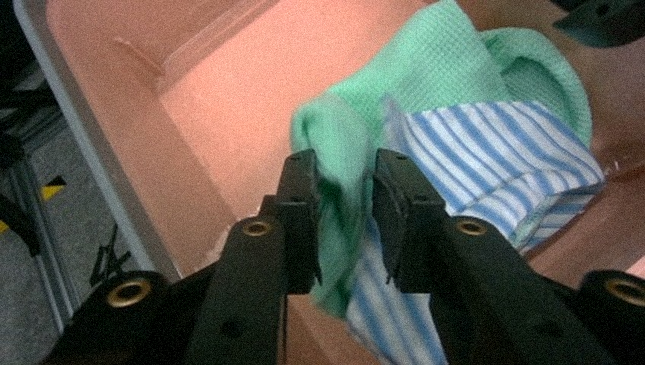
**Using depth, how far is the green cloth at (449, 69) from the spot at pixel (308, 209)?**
11.9 cm.

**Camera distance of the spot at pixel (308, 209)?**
8.0 cm.

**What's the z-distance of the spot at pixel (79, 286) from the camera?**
92.7 cm.

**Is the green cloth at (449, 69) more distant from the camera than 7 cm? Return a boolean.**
True

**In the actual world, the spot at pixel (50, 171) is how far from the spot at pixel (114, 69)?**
116.9 cm.

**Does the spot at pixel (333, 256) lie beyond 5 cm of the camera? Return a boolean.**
True

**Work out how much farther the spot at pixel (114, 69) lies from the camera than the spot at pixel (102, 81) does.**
2.4 cm.

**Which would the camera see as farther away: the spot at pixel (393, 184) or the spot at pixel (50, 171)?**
The spot at pixel (50, 171).

